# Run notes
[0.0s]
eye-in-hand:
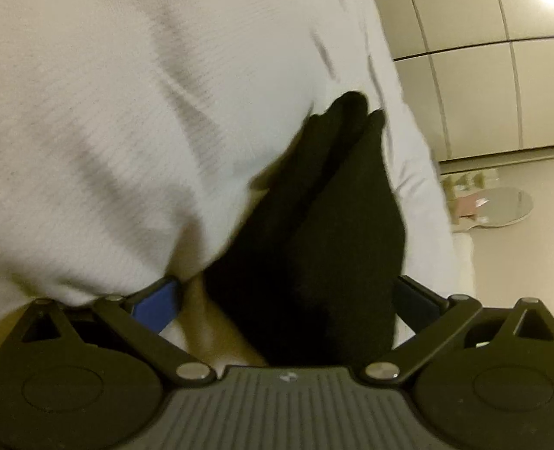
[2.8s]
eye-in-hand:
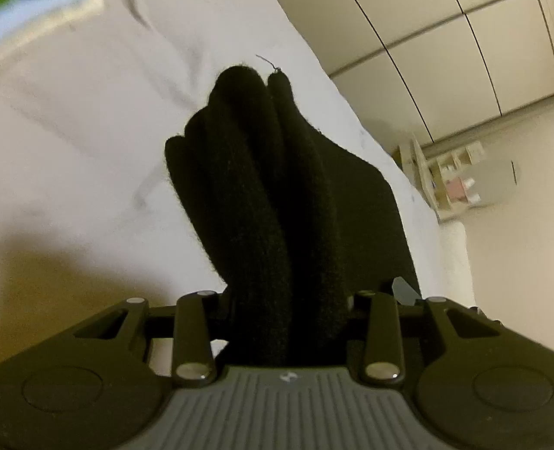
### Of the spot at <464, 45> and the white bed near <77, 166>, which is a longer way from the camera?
the spot at <464, 45>

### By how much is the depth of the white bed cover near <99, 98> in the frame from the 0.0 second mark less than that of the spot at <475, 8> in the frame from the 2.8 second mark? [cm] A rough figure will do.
135 cm

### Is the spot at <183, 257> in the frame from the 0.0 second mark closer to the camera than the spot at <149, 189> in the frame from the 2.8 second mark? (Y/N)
Y

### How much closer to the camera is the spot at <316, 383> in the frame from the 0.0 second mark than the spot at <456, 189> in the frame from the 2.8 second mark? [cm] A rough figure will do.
188 cm

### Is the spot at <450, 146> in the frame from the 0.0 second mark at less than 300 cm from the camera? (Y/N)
Y

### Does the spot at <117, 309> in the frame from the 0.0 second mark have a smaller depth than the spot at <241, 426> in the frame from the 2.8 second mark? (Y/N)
N

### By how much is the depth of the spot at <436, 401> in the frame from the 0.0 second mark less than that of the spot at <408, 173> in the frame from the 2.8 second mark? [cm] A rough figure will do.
200 cm

